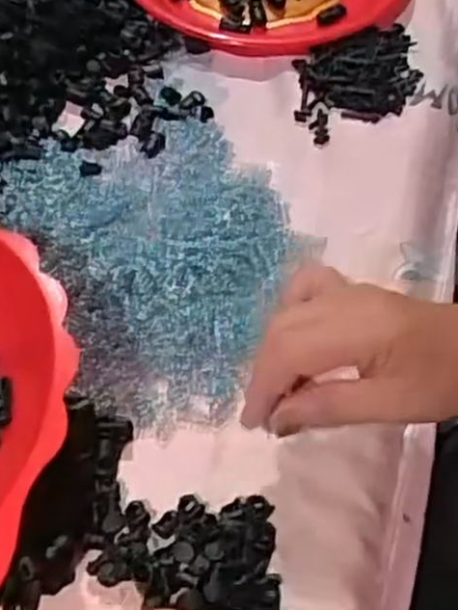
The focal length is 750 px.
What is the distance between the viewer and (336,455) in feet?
1.362

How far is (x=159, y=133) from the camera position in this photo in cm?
56.3

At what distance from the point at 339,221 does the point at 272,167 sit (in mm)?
72

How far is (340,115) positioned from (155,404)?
0.888ft

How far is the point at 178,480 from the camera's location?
41.7 centimetres

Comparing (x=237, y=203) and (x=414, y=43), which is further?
(x=414, y=43)

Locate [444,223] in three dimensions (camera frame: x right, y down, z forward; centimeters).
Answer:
(15.8, -6.0, 53.9)

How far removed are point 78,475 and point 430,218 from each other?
0.951 feet

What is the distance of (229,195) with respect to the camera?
51.5 cm

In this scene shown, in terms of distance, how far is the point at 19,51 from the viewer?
0.574 m

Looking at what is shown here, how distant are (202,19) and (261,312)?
316 millimetres

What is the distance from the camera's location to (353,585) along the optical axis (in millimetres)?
391

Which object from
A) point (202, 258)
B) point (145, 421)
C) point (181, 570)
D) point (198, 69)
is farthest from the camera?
point (198, 69)

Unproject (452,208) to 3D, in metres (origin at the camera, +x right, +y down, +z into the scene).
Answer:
(0.169, -0.073, 0.556)

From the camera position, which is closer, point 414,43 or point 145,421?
point 145,421

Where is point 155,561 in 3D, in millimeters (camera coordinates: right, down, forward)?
(-36, 128, 387)

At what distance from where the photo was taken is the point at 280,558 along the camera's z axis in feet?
1.304

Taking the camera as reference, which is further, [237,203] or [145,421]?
[237,203]

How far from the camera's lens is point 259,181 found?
1.766ft

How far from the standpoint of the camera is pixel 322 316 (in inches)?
14.70

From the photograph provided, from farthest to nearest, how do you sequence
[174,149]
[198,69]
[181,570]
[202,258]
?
[198,69] → [174,149] → [202,258] → [181,570]

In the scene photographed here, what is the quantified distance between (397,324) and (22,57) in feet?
1.250

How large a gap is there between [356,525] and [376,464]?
0.034m
